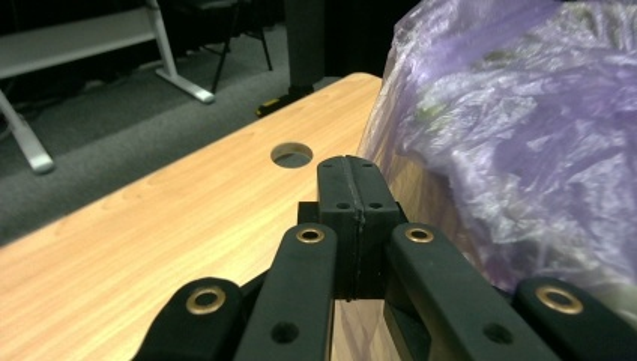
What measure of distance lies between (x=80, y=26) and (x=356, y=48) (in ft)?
4.104

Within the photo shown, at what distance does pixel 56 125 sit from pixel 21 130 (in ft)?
0.411

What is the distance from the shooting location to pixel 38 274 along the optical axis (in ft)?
0.857

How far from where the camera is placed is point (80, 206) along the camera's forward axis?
1.154m

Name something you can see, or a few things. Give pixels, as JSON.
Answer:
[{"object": "bag", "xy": [517, 143]}]

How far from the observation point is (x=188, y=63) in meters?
2.022

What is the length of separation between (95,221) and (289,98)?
1452mm

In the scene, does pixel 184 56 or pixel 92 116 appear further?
pixel 184 56

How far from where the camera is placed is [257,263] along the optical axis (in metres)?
0.276

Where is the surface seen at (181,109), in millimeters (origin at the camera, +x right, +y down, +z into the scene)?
(-700, -365, 1654)

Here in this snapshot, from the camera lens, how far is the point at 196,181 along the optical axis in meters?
0.348

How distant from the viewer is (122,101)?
1.683 m

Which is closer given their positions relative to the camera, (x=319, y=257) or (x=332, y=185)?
(x=319, y=257)

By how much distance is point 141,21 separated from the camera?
5.418 ft

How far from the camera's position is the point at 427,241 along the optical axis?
0.242 ft

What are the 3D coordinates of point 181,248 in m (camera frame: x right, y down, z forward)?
(-0.120, 0.060, 0.284)

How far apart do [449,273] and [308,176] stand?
30.0cm

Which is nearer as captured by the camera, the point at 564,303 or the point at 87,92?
the point at 564,303
